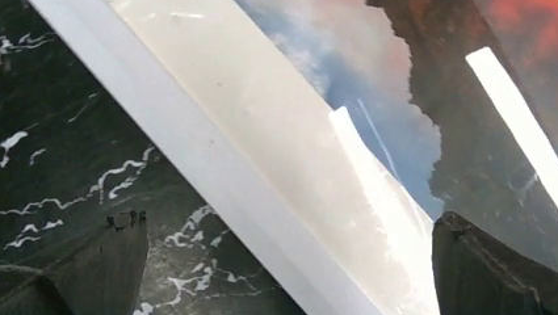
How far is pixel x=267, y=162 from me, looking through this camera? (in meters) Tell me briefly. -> Maybe 0.262 metres.
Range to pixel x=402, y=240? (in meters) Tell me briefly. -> Approximately 0.259 metres.
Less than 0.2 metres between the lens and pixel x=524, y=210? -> no
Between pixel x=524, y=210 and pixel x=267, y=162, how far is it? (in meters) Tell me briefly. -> Close to 0.123 metres.
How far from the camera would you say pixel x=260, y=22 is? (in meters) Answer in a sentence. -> That's 0.268 metres.
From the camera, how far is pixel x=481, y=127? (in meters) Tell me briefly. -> Depth: 0.264 metres.
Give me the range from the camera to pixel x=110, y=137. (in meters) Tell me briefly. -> Depth: 0.270 metres.
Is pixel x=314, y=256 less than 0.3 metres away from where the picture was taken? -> yes
